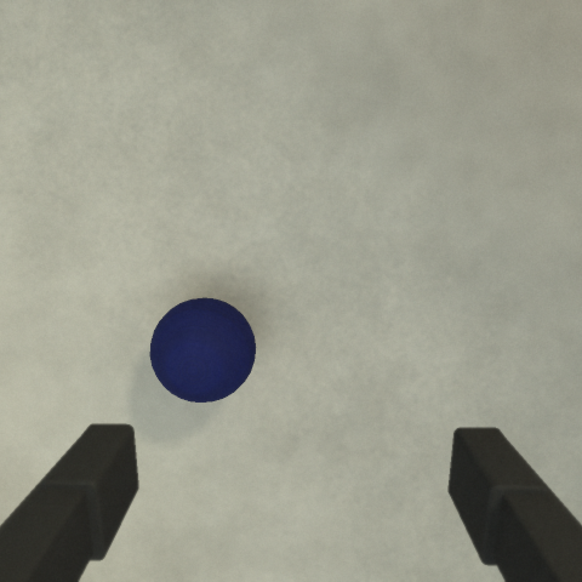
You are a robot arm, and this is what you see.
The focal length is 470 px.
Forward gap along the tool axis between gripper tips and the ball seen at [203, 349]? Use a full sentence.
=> The approach depth from the fingertips to the ball seen at [203, 349] is about 11.2 centimeters.
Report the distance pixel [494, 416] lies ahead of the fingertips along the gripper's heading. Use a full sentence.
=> Counting only the direction the gripper points, pixel [494, 416] is ahead of the jaw tips by 16.5 centimeters.
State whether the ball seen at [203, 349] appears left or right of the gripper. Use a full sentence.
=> Relative to my fingers, the ball seen at [203, 349] is on my left.
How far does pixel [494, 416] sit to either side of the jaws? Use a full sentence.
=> The side-to-side move that centers the gripper on pixel [494, 416] is 12.3 centimeters right.
